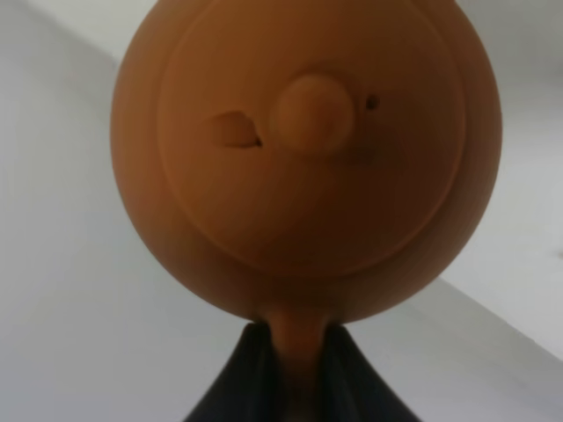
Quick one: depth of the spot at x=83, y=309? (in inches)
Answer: It's roughly 15.6 in from the lens.
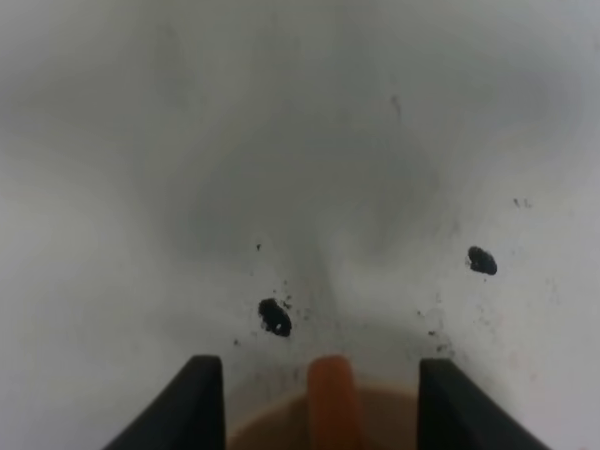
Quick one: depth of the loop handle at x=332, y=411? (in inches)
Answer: It's roughly 5.6 in from the lens.
